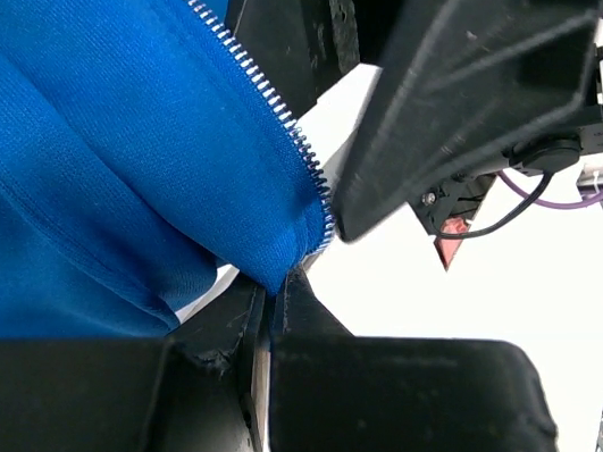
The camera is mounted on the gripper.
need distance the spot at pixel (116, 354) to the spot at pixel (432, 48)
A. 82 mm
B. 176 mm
A. 82 mm
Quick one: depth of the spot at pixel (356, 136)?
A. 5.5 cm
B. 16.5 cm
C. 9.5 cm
C. 9.5 cm
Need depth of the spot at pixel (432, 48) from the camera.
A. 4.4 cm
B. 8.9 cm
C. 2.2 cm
B. 8.9 cm
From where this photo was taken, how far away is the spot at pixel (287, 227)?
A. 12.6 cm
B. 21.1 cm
A. 12.6 cm
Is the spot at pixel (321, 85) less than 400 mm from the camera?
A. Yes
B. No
A. Yes
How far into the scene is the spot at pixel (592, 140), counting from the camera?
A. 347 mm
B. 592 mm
A. 347 mm
